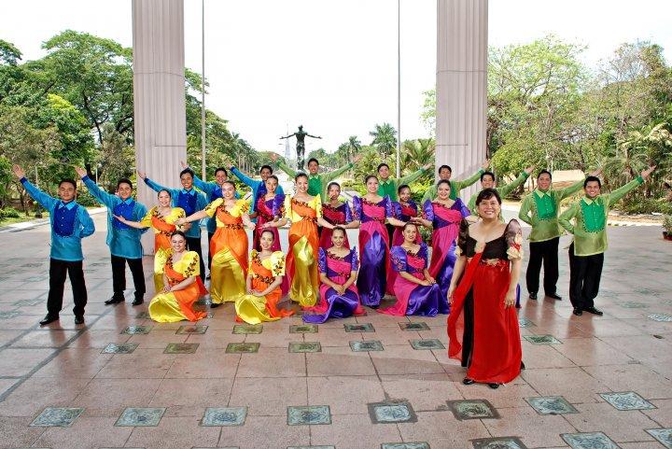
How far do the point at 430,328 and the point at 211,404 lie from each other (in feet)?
7.88

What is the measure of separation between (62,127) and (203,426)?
77.1 feet

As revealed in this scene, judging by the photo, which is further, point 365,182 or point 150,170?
point 150,170

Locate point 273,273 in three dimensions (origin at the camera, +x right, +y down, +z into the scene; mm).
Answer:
(-627, 493, 5371)

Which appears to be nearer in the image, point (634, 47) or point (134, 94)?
point (134, 94)

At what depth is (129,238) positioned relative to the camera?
6055 mm

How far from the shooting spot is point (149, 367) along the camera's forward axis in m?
4.07

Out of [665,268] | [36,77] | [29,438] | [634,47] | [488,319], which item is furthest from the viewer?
[36,77]

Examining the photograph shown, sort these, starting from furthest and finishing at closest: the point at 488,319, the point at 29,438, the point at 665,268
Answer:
the point at 665,268 → the point at 488,319 → the point at 29,438

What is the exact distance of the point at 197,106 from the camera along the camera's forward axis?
98.8 ft

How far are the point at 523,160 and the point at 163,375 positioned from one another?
76.1 feet

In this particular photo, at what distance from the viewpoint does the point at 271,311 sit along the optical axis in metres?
5.36

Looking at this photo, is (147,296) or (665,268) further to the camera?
(665,268)

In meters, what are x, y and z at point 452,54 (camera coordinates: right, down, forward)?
(1.73, -2.53, 8.03)

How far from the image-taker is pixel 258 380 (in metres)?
3.82

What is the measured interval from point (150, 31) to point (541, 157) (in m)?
19.6

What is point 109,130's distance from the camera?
88.4 ft

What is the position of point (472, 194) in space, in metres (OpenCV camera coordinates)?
(1.97, -0.43, 7.78)

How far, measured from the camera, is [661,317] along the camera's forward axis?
552 centimetres

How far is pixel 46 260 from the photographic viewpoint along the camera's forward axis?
29.8 feet

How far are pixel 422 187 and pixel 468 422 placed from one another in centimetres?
1084

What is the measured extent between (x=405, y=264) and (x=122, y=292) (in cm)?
327

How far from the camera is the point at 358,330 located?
16.5 ft
